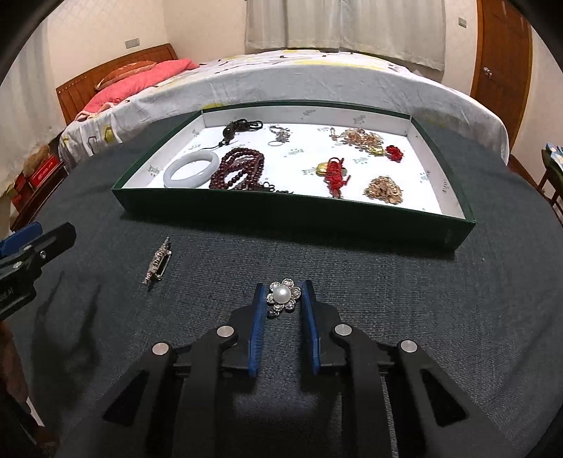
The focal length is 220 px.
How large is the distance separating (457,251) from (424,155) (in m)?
0.13

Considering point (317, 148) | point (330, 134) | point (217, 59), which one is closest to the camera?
point (317, 148)

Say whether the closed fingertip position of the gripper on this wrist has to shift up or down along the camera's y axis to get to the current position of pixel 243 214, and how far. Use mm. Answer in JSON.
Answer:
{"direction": "up", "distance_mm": 52}

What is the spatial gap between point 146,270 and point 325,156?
0.21 m

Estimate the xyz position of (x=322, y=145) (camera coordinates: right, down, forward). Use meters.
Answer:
(0.045, -0.108, 0.239)

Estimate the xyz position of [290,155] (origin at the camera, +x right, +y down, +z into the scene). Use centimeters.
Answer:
(0.7, -9.0, 22.8)

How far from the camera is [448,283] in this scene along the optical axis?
0.393 ft

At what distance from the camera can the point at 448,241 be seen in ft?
0.42

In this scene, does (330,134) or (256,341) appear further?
(330,134)

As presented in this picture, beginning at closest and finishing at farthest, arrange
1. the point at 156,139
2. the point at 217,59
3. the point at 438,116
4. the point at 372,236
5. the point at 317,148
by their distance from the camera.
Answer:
the point at 372,236 → the point at 317,148 → the point at 156,139 → the point at 438,116 → the point at 217,59

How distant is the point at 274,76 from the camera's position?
0.42 m

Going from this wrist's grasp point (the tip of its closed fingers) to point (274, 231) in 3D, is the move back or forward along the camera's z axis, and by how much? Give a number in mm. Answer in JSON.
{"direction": "forward", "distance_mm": 32}

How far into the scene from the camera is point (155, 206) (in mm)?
170

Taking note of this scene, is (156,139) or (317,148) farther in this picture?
(156,139)

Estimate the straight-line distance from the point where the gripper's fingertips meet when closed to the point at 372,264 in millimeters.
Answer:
62

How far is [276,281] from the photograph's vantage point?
13.4 cm

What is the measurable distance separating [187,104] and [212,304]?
0.61m

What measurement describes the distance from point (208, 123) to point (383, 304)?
35.3 cm

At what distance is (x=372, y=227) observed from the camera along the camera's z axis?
0.14 m

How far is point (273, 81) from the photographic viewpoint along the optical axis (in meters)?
0.42

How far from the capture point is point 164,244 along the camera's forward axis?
0.498 ft

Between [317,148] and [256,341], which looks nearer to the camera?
[256,341]

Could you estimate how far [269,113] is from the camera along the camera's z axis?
0.28 meters

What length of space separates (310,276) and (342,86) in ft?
1.52

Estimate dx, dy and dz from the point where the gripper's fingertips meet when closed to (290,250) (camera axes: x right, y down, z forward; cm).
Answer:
(0.3, -2.7, 2.1)

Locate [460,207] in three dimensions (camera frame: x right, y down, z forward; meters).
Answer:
(0.141, -0.023, 0.129)
